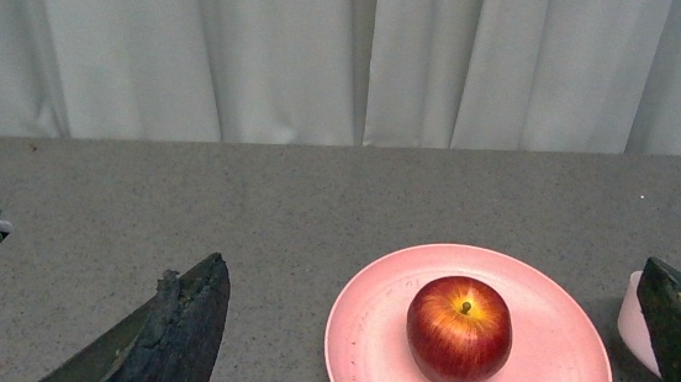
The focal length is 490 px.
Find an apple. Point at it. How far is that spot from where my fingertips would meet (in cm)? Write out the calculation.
Where the fingertips would meet: pixel (433, 271), depth ≈ 10.2 cm
Apple: pixel (459, 330), depth ≈ 35.2 cm
Ahead = object depth - fingertip depth = 35.2 - 10.2 = 25.0 cm
Right of the fingertips ≈ 4.4 cm
Down from the fingertips ≈ 8.8 cm
Total distance = √(ahead² + right² + down²) = √(25.0² + 4.4² + 8.8²) = 26.9 cm
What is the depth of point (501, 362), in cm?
35.9
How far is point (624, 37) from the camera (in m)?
0.64
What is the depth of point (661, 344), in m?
0.09
